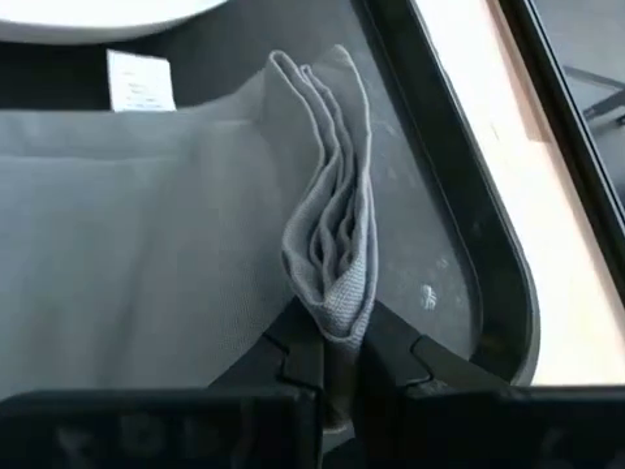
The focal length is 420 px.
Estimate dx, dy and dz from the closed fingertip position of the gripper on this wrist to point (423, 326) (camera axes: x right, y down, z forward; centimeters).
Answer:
(4.6, 2.6, 9.5)

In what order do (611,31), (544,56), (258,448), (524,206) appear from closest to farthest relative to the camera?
(258,448), (524,206), (544,56), (611,31)

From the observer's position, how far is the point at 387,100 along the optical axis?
0.819 feet

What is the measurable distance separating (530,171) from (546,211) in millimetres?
33

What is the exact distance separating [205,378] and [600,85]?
2771 mm

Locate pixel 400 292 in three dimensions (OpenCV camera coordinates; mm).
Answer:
(42, 27, 203)

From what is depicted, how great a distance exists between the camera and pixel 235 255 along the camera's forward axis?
0.134 m

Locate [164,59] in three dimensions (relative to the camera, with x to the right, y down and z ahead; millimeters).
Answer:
(-62, -73, 174)

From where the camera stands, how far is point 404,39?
26.6 cm

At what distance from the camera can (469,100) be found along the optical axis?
305 millimetres

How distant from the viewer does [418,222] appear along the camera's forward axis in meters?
0.228

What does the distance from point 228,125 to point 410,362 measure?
0.118 m

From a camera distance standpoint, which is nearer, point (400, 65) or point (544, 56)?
point (400, 65)

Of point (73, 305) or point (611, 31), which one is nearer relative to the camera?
point (73, 305)

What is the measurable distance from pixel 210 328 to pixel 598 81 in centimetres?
275.3

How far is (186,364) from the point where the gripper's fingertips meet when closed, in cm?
5.2

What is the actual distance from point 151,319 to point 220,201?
0.044 meters

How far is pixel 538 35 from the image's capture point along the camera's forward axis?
362mm

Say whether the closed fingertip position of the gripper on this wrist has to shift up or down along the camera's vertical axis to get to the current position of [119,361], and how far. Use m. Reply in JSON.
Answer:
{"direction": "down", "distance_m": 0.021}

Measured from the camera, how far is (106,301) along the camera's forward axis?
129mm

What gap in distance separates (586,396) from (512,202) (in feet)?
0.941

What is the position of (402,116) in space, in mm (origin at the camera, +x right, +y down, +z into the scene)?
(54, -70, 254)

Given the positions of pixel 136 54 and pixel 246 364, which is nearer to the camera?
pixel 246 364

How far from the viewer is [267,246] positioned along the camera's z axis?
132 mm

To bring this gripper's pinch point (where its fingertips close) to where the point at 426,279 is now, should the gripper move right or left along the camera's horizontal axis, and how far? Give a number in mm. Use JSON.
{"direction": "right", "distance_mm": 50}

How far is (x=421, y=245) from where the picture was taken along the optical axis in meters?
0.223

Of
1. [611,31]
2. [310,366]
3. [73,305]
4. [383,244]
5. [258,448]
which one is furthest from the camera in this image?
[611,31]
